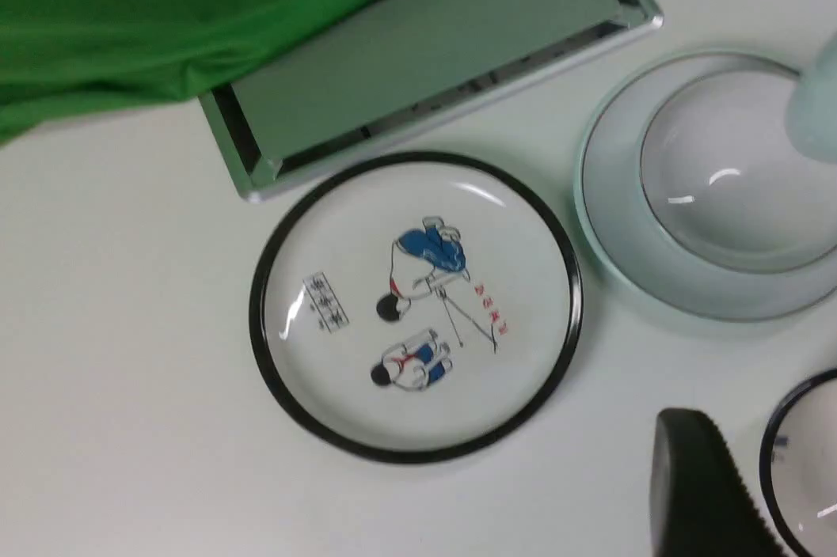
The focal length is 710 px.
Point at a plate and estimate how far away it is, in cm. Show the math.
Position in the image: (416, 294)
Opposite edges: (250, 308), (580, 308)
Size in pixels = 580 - 250 = 330 px
Actual size ≈ 18.6 cm
Depth = focal length · actual size / size in pixels = 710 · 18.6 / 330 = 40.0 cm
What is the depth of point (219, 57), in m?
0.45
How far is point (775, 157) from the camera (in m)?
0.44
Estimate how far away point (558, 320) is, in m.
0.41
